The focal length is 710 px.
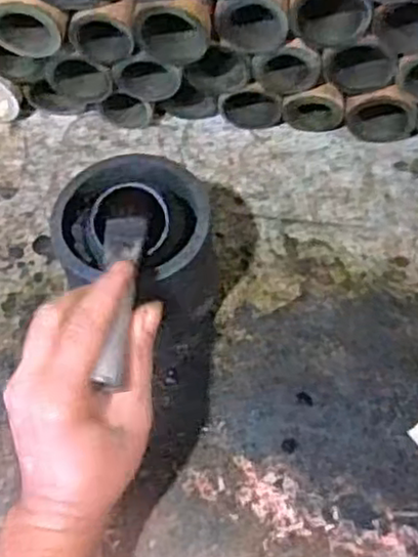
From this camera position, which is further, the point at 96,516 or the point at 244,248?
the point at 244,248

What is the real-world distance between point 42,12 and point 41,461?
1.019 feet

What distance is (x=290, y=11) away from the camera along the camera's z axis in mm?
495

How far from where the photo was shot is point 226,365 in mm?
514

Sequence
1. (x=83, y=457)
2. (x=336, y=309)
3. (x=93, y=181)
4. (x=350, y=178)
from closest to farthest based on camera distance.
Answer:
(x=83, y=457)
(x=93, y=181)
(x=336, y=309)
(x=350, y=178)

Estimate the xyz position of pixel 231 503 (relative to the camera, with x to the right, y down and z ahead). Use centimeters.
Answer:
(1.4, 14.7, 46.6)

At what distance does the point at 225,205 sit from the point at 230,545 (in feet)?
0.864

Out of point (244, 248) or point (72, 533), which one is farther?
point (244, 248)

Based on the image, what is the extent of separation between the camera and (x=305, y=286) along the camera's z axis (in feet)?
1.778

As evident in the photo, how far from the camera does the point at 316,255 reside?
55.4 cm

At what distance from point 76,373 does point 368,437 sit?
8.67 inches

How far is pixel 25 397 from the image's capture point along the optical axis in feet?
1.223

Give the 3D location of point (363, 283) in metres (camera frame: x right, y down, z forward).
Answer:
(0.117, 0.003, 0.540)

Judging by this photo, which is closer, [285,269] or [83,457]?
[83,457]

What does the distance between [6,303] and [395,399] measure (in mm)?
295

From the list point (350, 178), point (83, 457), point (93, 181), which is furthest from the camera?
point (350, 178)

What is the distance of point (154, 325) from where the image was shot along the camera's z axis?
407mm

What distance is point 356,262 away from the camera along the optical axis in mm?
547

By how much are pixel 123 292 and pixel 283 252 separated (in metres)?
0.197

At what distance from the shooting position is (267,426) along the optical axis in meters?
0.492

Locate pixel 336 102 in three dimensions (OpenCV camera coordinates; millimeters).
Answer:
(104, -143, 573)

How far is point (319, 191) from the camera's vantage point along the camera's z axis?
58.1 cm

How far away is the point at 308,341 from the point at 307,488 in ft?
0.346
